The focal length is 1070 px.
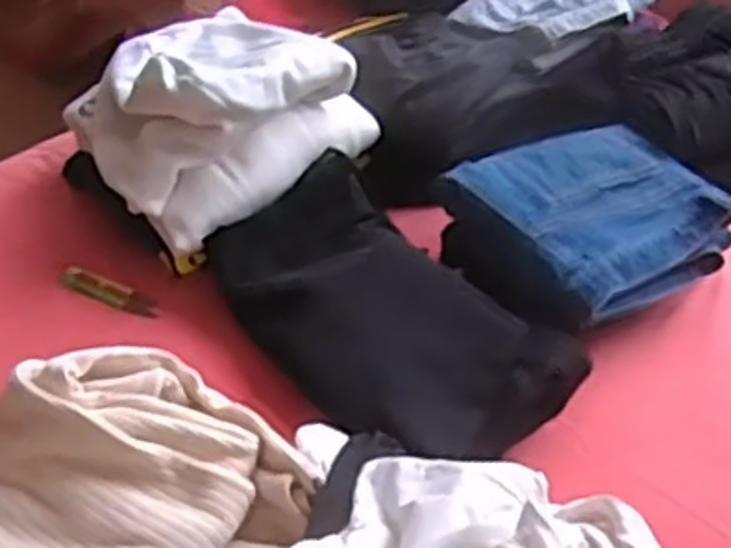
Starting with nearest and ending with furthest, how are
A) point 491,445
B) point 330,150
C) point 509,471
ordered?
1. point 509,471
2. point 491,445
3. point 330,150

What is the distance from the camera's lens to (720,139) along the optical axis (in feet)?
4.042

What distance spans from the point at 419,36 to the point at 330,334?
1.517ft

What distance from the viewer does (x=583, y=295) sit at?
1.059 meters

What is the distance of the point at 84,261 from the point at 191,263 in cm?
13.0

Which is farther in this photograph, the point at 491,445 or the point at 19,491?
the point at 491,445

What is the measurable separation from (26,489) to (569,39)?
80.8 cm

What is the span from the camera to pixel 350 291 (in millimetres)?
1007

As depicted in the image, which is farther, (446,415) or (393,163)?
(393,163)

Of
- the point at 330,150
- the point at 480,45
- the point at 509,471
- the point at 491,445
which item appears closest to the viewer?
the point at 509,471

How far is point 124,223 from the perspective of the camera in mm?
1191

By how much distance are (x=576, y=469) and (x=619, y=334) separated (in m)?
0.195

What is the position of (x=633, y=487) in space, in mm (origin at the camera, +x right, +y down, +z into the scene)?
(227, 182, 960)

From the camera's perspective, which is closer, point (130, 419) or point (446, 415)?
point (130, 419)

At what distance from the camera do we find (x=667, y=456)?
3.235 feet

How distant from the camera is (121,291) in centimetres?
113.3

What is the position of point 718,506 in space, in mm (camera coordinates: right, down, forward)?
(297, 196, 960)

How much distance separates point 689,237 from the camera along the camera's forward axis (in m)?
1.109

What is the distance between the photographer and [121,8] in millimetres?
1893

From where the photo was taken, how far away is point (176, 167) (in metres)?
1.078

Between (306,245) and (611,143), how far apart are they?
1.181 ft

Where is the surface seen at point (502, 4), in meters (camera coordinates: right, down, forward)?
(0.170, -0.338, 1.345)

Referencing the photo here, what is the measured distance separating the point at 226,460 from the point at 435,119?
1.758 ft
